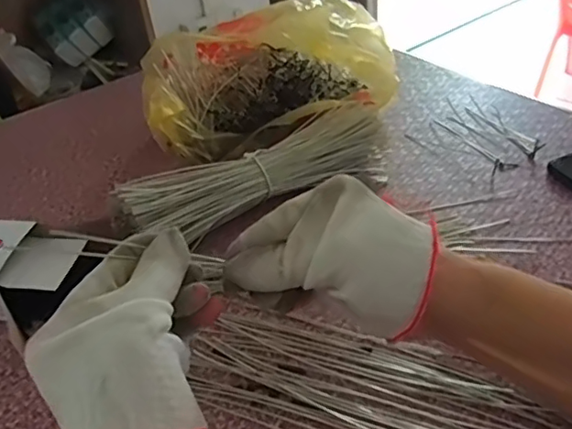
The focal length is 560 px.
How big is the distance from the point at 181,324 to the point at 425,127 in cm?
42.9

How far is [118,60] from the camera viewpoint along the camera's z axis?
55.02 inches

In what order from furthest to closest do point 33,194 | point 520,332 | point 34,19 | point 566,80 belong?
1. point 566,80
2. point 34,19
3. point 33,194
4. point 520,332

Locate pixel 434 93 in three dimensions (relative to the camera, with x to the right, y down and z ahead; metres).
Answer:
(0.182, -0.148, 0.691)

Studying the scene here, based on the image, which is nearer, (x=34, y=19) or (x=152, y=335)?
(x=152, y=335)

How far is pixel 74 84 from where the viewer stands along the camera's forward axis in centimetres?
127.6

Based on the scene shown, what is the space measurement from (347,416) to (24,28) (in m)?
1.36

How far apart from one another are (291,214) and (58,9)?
50.03 inches

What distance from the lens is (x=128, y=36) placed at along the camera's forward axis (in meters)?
1.37

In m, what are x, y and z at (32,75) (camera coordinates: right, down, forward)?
(-0.563, -0.309, 1.220)

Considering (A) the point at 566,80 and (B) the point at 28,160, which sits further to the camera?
(A) the point at 566,80

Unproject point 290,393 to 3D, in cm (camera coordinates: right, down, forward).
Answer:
(0.3, 12.0, 37.4)

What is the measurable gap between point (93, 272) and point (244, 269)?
0.251 ft

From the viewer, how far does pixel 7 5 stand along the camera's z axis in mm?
1338

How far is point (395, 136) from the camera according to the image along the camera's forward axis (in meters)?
0.62

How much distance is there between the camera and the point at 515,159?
1.859ft

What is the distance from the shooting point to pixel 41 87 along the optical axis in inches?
48.06

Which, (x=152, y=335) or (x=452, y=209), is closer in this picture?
(x=152, y=335)

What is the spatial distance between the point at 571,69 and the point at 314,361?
200.1 centimetres

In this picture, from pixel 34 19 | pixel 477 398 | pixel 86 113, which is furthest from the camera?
pixel 34 19

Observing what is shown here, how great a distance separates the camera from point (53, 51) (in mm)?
1350

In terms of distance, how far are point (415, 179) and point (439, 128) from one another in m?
0.10

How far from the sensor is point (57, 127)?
70.5cm
